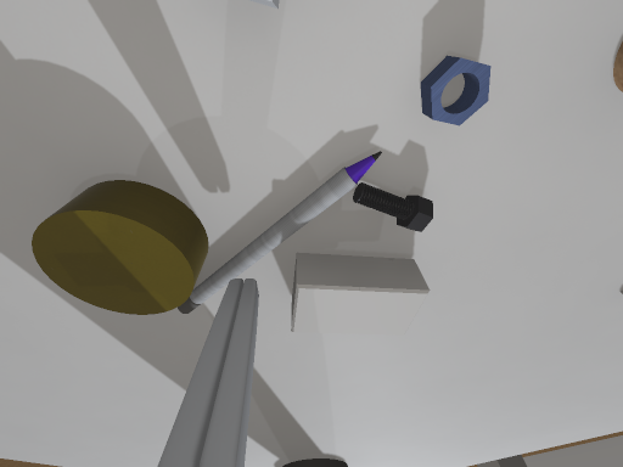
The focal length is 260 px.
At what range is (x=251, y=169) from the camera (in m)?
0.096

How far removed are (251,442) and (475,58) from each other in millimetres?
358

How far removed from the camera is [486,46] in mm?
77

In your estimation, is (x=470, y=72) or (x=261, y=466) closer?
(x=470, y=72)

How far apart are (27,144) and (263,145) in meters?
0.078

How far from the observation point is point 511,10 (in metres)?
0.072

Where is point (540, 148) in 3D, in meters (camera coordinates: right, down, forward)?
(0.083, -0.031, 0.096)

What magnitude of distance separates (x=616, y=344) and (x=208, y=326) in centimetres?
27.7

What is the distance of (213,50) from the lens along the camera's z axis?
75mm

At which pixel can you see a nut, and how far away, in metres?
(469, 95), 0.080 metres

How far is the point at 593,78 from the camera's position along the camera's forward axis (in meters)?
0.083

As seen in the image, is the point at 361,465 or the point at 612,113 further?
the point at 361,465

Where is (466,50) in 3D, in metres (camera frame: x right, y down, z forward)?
(0.045, -0.053, 0.077)

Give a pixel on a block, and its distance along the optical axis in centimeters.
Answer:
[355, 294], 10.9 centimeters

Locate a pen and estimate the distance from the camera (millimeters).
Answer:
(280, 230), 104 millimeters

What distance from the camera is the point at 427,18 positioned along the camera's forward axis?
7.2 cm

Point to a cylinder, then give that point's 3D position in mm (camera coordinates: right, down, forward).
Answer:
[123, 248], at (-64, 5, 90)

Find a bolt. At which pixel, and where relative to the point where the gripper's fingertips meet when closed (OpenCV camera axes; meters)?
[396, 206], offset (0.057, -0.031, -0.008)

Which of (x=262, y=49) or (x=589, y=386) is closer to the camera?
(x=262, y=49)

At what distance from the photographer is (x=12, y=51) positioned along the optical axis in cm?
7.3

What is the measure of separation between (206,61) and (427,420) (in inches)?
13.12

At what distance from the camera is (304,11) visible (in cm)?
7.0
